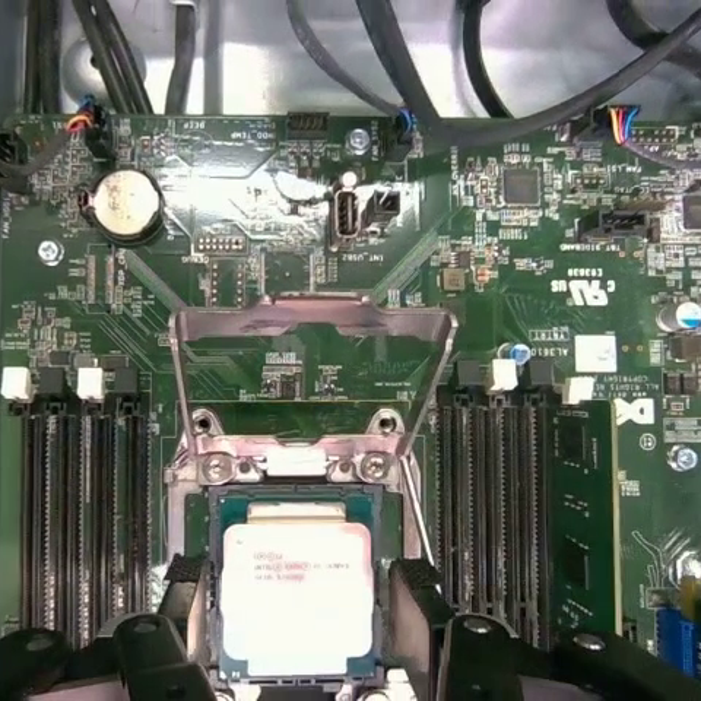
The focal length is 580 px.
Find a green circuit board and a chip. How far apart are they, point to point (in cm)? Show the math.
Green circuit board: pixel (494, 240), depth ≈ 18.1 cm
Chip: pixel (520, 181), depth ≈ 18.2 cm
Offset across the image ≈ 2.1 cm
Depth offset = 18.2 - 18.1 = 0.1 cm
Straight-line distance = √(offset across the image² + depth offset²) = √(2.1² + 0.1²) = 2.1 cm
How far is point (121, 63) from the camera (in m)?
0.190
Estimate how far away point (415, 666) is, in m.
0.119
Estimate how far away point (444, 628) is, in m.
0.108
